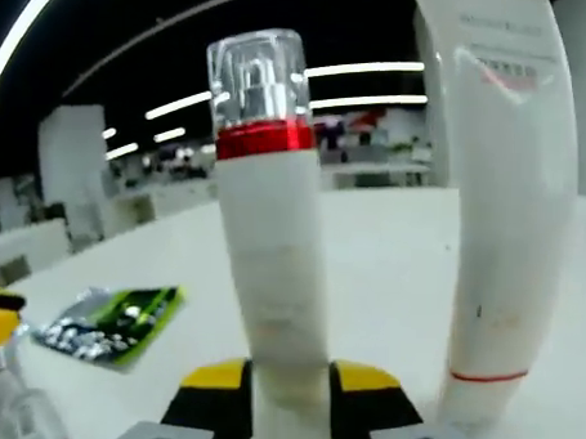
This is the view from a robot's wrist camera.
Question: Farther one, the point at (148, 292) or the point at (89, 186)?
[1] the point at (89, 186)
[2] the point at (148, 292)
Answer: [1] the point at (89, 186)

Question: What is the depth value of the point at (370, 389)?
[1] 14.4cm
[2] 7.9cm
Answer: [2] 7.9cm

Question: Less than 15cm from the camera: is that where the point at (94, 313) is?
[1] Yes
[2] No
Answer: [2] No

